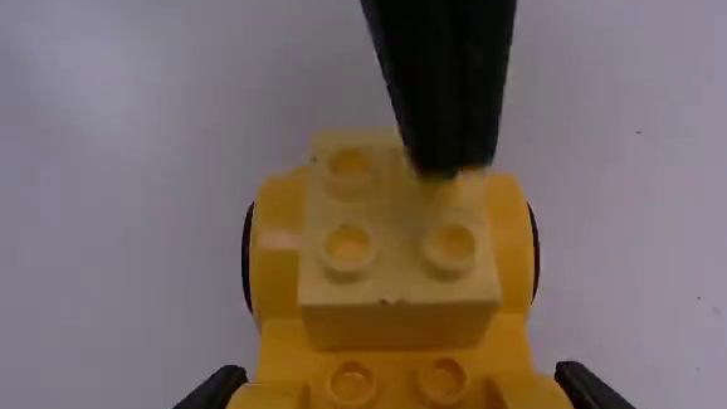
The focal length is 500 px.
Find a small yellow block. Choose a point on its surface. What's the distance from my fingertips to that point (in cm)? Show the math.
Where the fingertips would meet: at (407, 393), depth ≈ 9.5 cm
Small yellow block: at (398, 272), depth ≈ 8.0 cm
Ahead = object depth - fingertip depth = 8.0 - 9.5 = -1.5 cm
Right of the fingertips ≈ -0.2 cm
Down from the fingertips ≈ -2.5 cm
Distance = √(ahead² + right² + down²) = √((-1.5)² + (-0.2)² + (-2.5)²) = 2.9 cm
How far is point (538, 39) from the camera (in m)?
0.189
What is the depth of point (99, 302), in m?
0.118
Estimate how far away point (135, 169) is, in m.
0.143
